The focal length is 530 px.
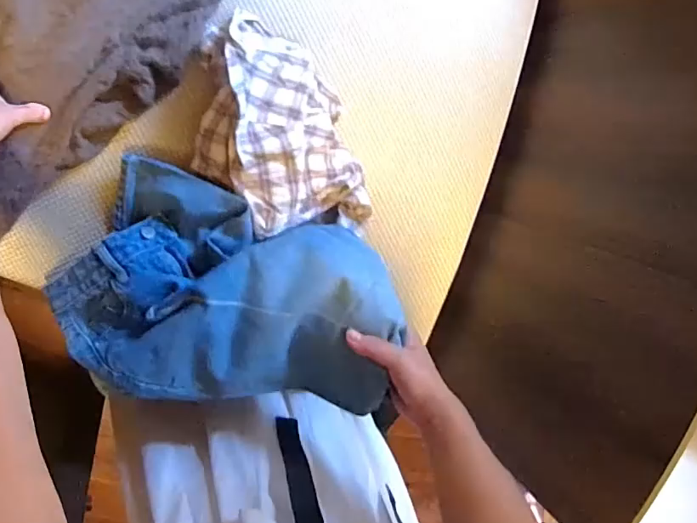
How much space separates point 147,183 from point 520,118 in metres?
0.53

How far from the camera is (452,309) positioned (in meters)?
0.77

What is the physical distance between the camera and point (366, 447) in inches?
31.28

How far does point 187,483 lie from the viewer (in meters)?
0.61

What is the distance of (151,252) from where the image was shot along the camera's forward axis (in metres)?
0.55

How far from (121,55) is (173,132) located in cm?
11.4

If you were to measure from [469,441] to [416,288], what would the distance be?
0.31 metres

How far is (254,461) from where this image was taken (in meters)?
0.62

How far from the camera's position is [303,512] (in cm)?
52.4

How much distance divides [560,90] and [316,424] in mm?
597

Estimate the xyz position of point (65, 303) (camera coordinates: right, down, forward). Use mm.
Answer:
(-329, 61, 554)

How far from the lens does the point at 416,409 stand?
0.50 metres

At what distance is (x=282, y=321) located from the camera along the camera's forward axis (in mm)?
532

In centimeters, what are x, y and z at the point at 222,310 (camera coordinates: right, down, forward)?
(-12.7, 5.1, 52.5)

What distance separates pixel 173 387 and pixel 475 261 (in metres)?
0.45

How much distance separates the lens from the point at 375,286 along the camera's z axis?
0.53 meters

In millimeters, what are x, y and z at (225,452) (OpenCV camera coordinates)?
(-148, 252, 636)

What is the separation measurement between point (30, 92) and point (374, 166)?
434 mm
